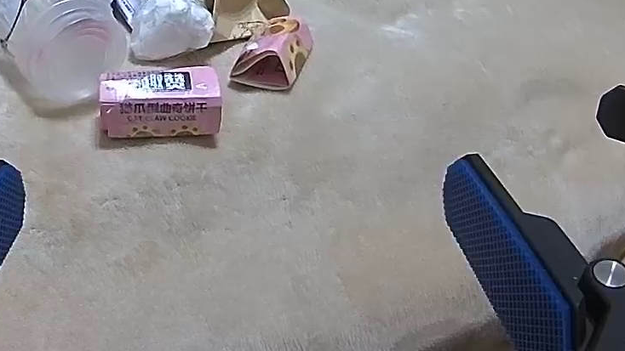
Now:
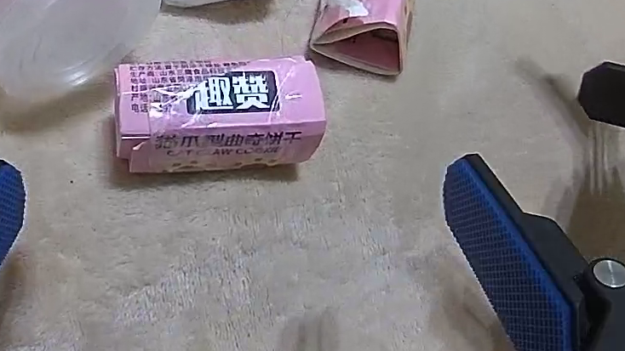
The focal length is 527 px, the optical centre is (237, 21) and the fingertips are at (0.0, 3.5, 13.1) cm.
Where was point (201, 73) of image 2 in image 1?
[146, 73]
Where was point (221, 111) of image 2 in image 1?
[157, 91]
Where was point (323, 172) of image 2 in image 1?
[235, 144]
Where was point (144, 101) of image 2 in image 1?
[113, 85]
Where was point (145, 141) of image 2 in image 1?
[113, 107]
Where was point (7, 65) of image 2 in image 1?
[40, 80]
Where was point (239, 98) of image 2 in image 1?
[167, 84]
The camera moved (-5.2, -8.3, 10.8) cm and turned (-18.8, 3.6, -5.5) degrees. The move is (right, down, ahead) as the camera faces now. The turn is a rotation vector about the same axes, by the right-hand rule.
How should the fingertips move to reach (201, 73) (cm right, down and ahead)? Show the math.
In image 1: (146, 73)
Lens distortion: small
Without the rotation = (146, 73) rotated by (18.8, -3.6, 5.5) degrees = (112, -114)
Parallax in y = -114 - 73 = -187 px
Pixels from centre = -114 - 21 = -135 px
Depth = (focal length × move down - pixels from centre × move ahead) / parallax = (527 × (-8.3) - (-135) × 10.8) / (-187) = (-4374.1 - (-1458)) / (-187) = -2916.1 / (-187) = 15.6 cm
Right of the camera = (x - centre x) × depth / focal length = (201 - 237) × 15.6 / 527 = -1.1 cm
Down from the camera = (y - centre y) × depth / focal length = (73 - 21) × 15.6 / 527 = 1.5 cm
Offset = (right, down, depth) - fingertips = (-1.1, 1.5, 15.6) - (0.0, 3.5, 13.1) = (-1.1, -2.0, 2.5) cm
Between the fingers? no
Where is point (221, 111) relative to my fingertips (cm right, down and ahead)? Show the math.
In image 1: (157, 91)
Lens distortion: small
Without the rotation = (157, 91) rotated by (18.8, -3.6, 5.5) degrees = (123, -94)
Parallax in y = -94 - 111 = -205 px
Pixels from centre = -94 - 21 = -115 px
Depth = (focal length × move down - pixels from centre × move ahead) / parallax = (527 × (-8.3) - (-115) × 10.8) / (-205) = (-4374.1 - (-1242)) / (-205) = -3132.1 / (-205) = 15.3 cm
Right of the camera = (x - centre x) × depth / focal length = (221 - 237) × 15.3 / 527 = -0.5 cm
Down from the camera = (y - centre y) × depth / focal length = (111 - 21) × 15.3 / 527 = 2.6 cm
Offset = (right, down, depth) - fingertips = (-0.5, 2.6, 15.3) - (0.0, 3.5, 13.1) = (-0.5, -0.9, 2.2) cm
Between the fingers? no
